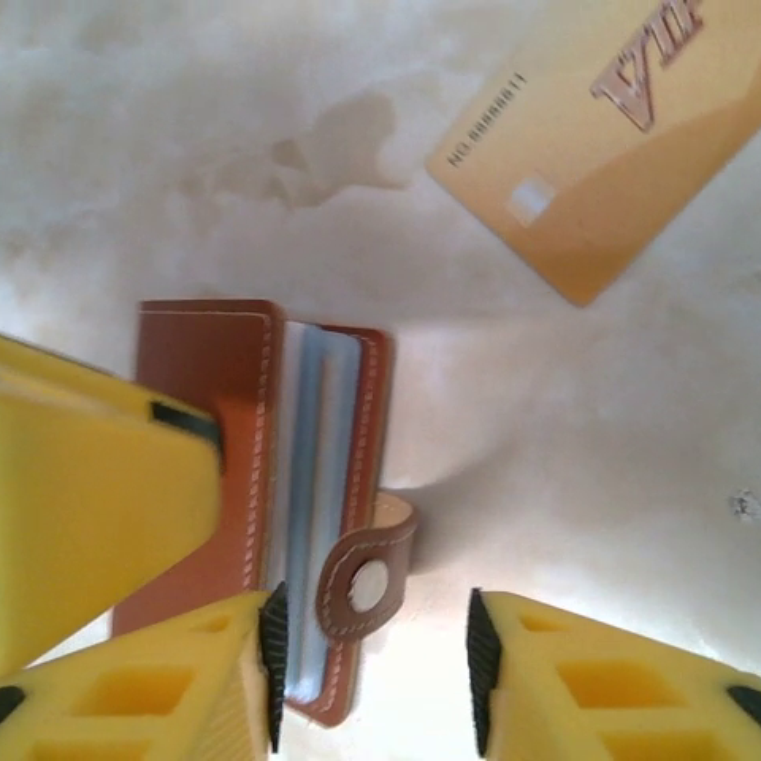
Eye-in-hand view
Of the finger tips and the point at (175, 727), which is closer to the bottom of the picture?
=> The point at (175, 727).
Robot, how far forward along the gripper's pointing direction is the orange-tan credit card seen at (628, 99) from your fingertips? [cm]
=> 7.4 centimetres.
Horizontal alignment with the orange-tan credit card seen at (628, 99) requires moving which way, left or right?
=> Right.
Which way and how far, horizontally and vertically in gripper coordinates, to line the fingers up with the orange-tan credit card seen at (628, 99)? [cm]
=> Right: 5.3 centimetres / up: 7.0 centimetres.
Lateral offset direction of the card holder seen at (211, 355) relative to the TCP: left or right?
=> Left.
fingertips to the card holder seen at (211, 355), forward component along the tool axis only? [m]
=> 0.065 metres.
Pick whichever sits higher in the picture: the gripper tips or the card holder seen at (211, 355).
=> The card holder seen at (211, 355).
